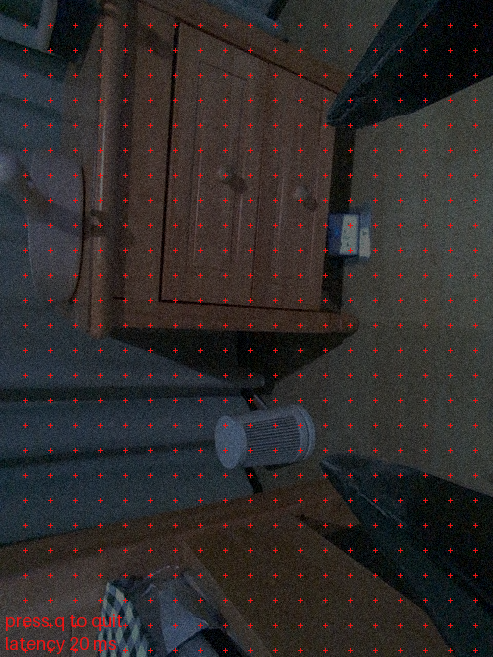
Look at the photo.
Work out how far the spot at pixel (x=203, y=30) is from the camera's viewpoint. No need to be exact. 0.59 m
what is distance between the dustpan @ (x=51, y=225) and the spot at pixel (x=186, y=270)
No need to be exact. 0.19 m
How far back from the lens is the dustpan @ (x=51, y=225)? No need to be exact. 0.54 m
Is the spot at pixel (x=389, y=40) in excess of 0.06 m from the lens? yes
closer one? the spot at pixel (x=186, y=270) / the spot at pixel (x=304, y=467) the spot at pixel (x=186, y=270)
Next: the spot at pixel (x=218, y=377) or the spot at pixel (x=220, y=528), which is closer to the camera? the spot at pixel (x=220, y=528)
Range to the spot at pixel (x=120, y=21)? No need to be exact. 0.51 m
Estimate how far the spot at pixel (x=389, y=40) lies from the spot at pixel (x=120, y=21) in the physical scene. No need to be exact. 0.58 m
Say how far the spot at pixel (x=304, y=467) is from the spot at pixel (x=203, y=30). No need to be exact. 0.85 m
